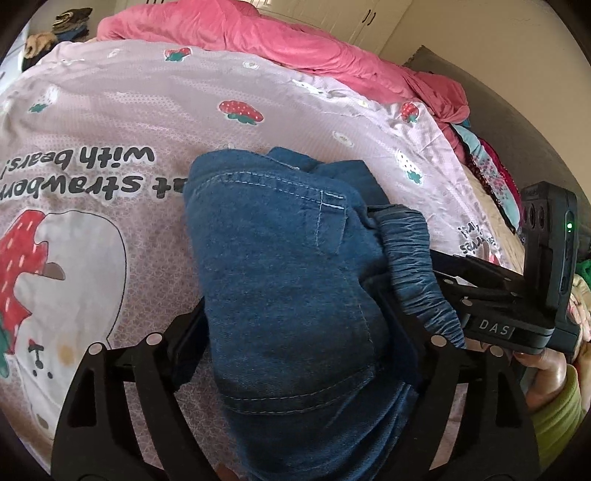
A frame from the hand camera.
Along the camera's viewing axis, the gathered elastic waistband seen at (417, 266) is 0.11 meters out.
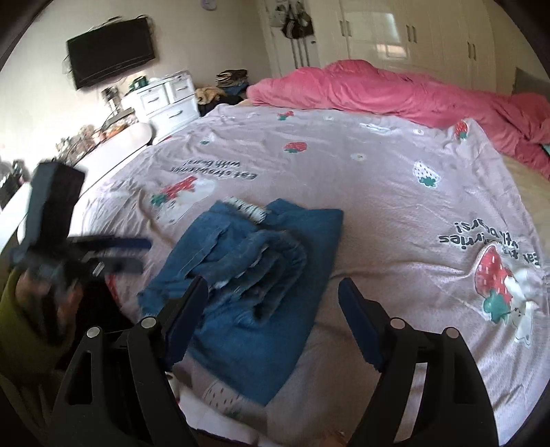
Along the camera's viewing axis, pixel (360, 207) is 0.30 meters out.
